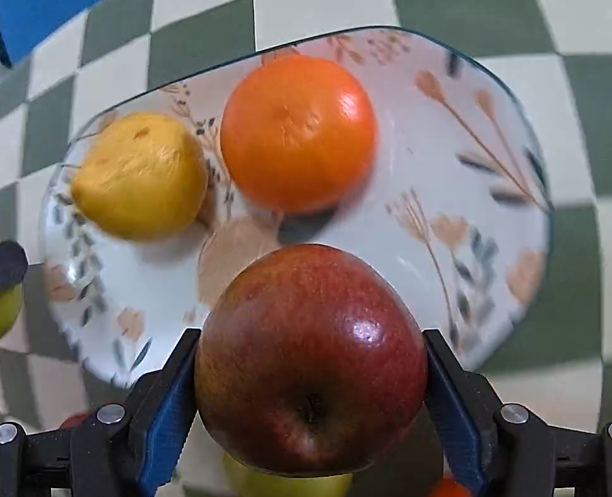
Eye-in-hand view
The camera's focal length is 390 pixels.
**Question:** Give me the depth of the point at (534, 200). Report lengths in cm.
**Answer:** 13.1 cm

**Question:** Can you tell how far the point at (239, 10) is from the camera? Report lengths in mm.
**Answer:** 203 mm

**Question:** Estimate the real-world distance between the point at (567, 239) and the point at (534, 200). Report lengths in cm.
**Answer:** 3.8 cm

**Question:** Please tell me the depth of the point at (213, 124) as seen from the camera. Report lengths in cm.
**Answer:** 19.3 cm

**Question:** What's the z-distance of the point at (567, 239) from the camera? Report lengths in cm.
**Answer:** 14.8 cm

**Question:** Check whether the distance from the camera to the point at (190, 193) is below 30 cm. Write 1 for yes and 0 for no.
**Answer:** 1

